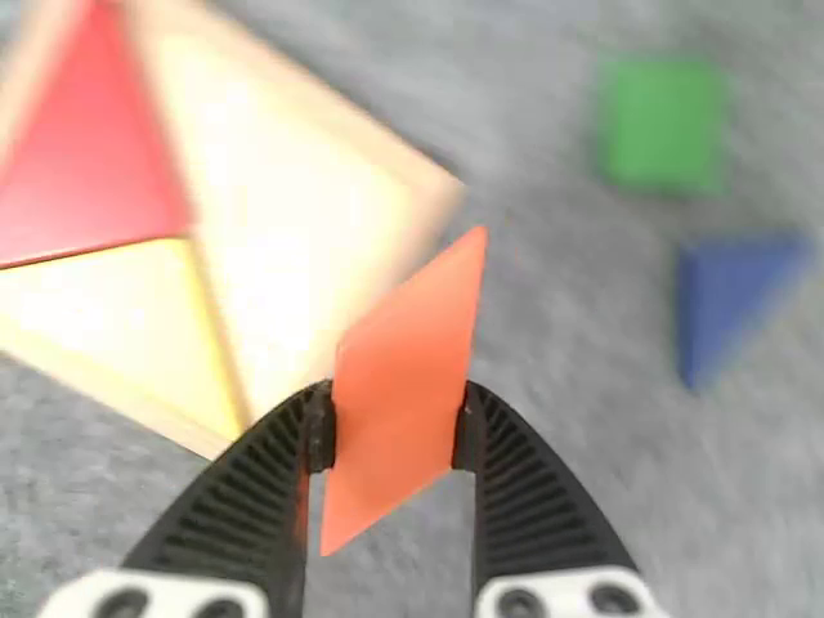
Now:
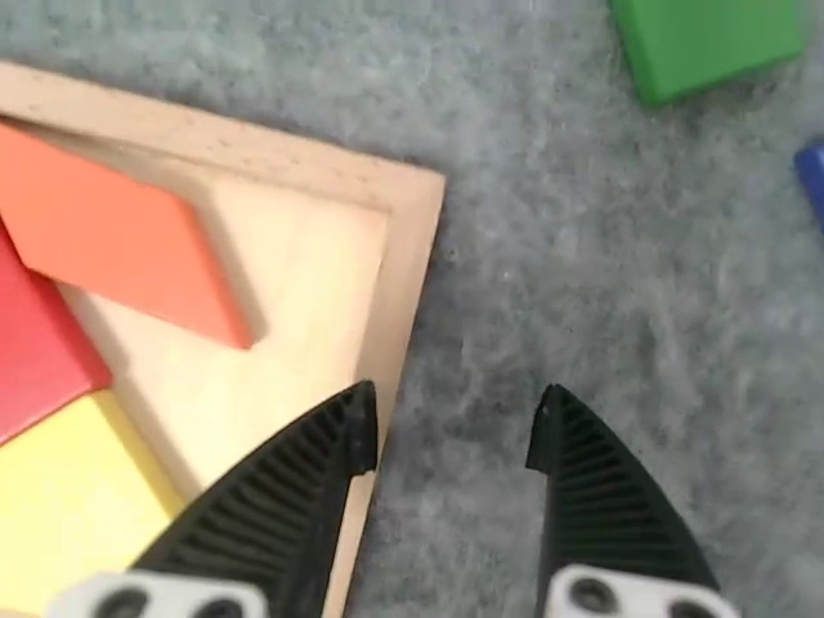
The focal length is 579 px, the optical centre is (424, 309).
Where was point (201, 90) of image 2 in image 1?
[306, 50]
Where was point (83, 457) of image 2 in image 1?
[149, 280]
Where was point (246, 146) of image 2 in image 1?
[326, 113]
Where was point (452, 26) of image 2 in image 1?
[491, 77]
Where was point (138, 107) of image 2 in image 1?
[261, 57]
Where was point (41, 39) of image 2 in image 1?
out of view
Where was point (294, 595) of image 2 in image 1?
on the gripper
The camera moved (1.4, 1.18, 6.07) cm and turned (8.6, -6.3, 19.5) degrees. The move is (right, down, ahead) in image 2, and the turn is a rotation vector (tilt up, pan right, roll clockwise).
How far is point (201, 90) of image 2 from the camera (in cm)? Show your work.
Same point in image 1: (306, 50)
Lens distortion: small
With the camera's turn undone = (306, 50) rotated by (-8.6, 6.3, -19.5) degrees = (314, 191)
Parallax in x = 314 - 201 = 113 px
Pixels from centre = 314 - 424 = -110 px
Depth = (focal length * move right - pixels from centre * move ahead) / parallax = (579 * 1.4 - (-110) * 6.07) / 113 = (810.6 - (-667.7)) / 113 = 1478.3 / 113 = 13.1 cm
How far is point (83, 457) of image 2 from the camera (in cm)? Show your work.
Same point in image 1: (149, 280)
Lens distortion: small
With the camera's turn undone = (149, 280) rotated by (-8.6, 6.3, -19.5) degrees = (239, 445)
Parallax in x = 239 - 83 = 156 px
Pixels from centre = 239 - 424 = -185 px
Depth = (focal length * move right - pixels from centre * move ahead) / parallax = (579 * 1.4 - (-185) * 6.07) / 156 = (810.6 - (-1122.95)) / 156 = 1933.55 / 156 = 12.4 cm
